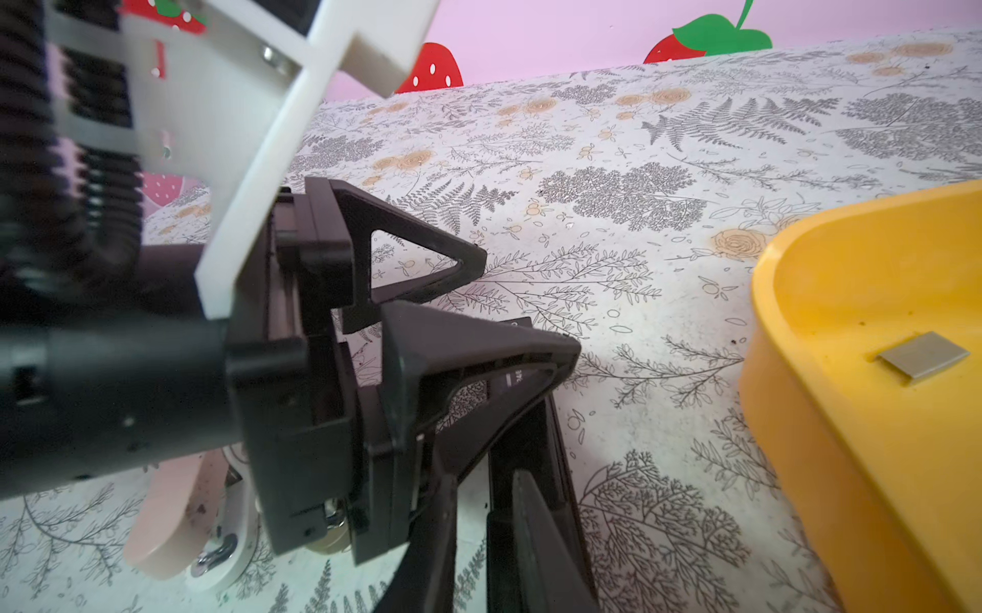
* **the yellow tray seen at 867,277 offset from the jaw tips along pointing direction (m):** 0.066
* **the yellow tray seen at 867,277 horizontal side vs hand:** right
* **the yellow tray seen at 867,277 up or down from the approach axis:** up
